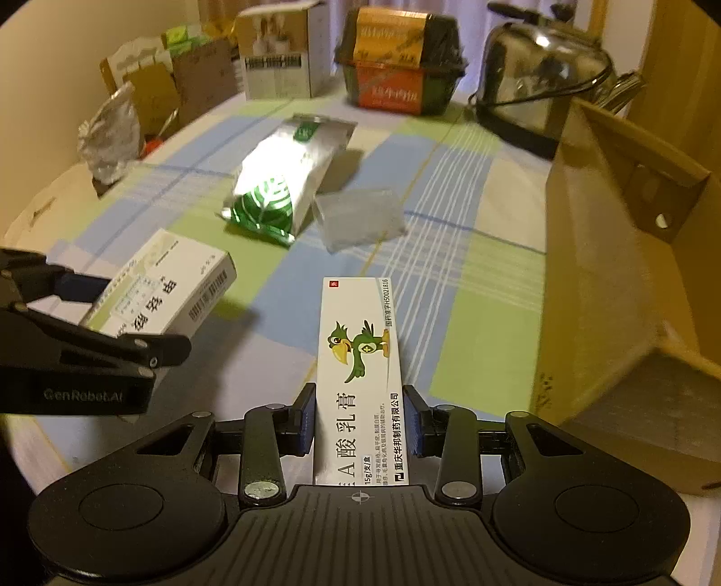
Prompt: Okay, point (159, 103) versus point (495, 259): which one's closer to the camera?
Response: Point (495, 259), I think.

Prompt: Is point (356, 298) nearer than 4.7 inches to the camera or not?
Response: Nope

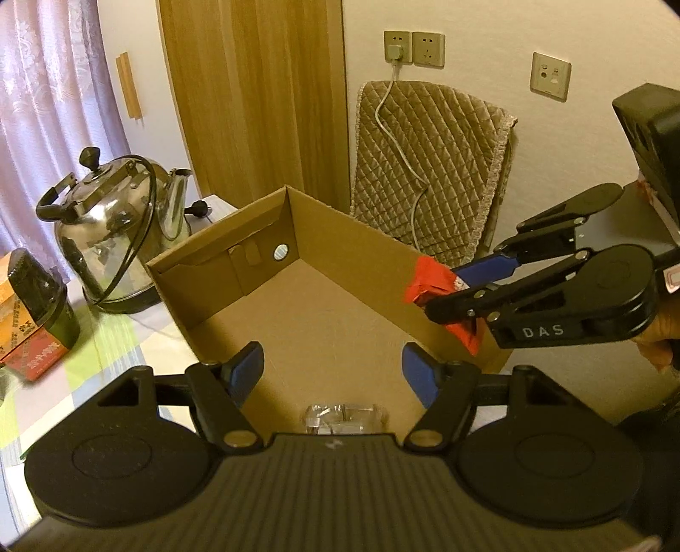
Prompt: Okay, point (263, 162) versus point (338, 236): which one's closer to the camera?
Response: Point (338, 236), I think.

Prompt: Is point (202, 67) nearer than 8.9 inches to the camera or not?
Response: Nope

